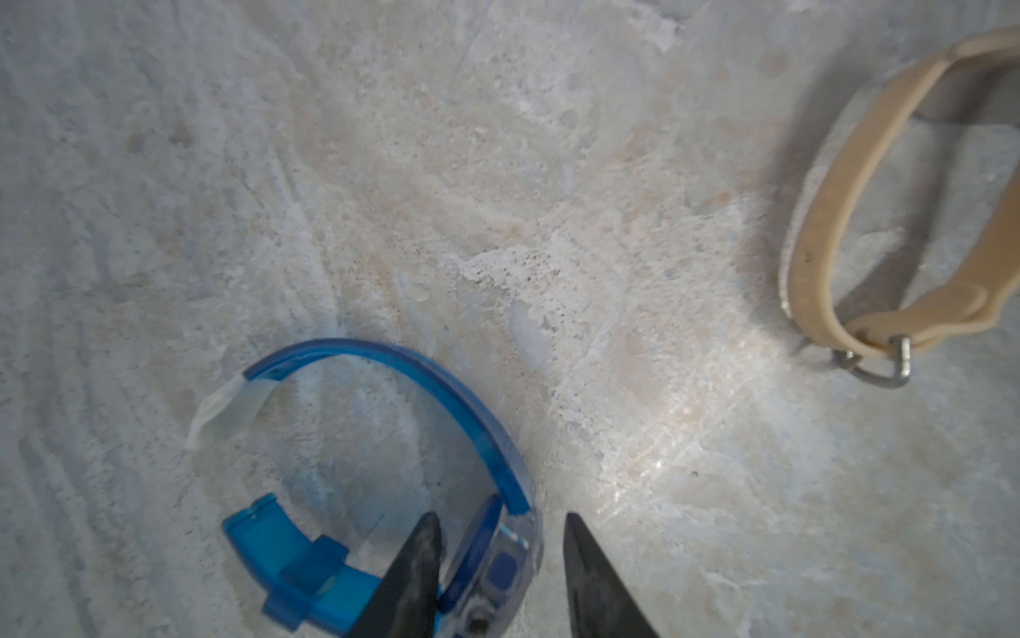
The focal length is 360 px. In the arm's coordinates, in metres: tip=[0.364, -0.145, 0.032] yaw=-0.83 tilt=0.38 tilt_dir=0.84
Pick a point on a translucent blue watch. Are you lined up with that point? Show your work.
Translucent blue watch: at (316, 590)
Spot straight below the gripper: (503, 527)
Gap right in the picture ≈ -0.053 m
Gap up in the picture ≈ -0.019 m
Picture right, in the arm's axes = (cos(yaw), sin(yaw)) = (cos(-0.83), sin(-0.83)) = (0.675, -0.738)
Picture up, in the arm's axes = (-sin(yaw), cos(yaw)) = (0.738, 0.675)
Move = gap right × picture right + gap up × picture up = -0.053 × (0.675, -0.738) + (-0.019) × (0.738, 0.675) = (-0.050, 0.026) m
New position = tip + move = (0.364, -0.145) + (-0.050, 0.026) = (0.314, -0.119) m
Distance to move = √((-0.050)² + 0.026²) = 0.056 m
Lined up (within 0.02 m)? 0.056 ≥ 0.02, so no
